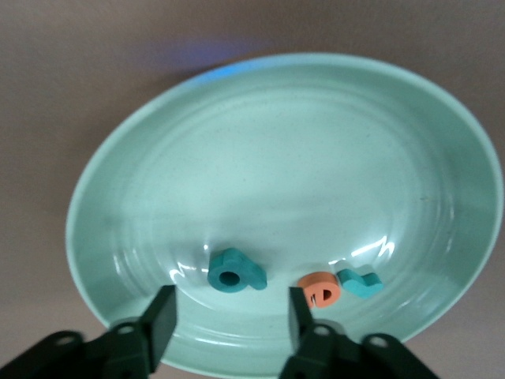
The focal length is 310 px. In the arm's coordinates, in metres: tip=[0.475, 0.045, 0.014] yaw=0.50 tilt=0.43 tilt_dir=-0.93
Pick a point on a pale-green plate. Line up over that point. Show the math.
Pale-green plate: pixel (260, 142)
Spot straight below the gripper: (233, 286)
Offset right in the picture ≈ 0.016 m
Offset up in the picture ≈ 0.085 m
Picture right, in the arm's axes = (cos(yaw), sin(yaw)) = (cos(0.50), sin(0.50)) = (0.878, 0.479)
Picture up, in the arm's axes = (-sin(yaw), cos(yaw)) = (-0.479, 0.878)
Move = offset right * picture right + offset up * picture up = 0.016 * (0.878, 0.479) + 0.085 * (-0.479, 0.878) = (-0.027, 0.082) m
New position = tip + move = (0.475, 0.045) + (-0.027, 0.082) = (0.448, 0.127) m
Distance to move = sqrt((-0.027)^2 + 0.082^2) = 0.086 m
Lined up before moving (within 0.02 m)? 0.086 >= 0.02, so no
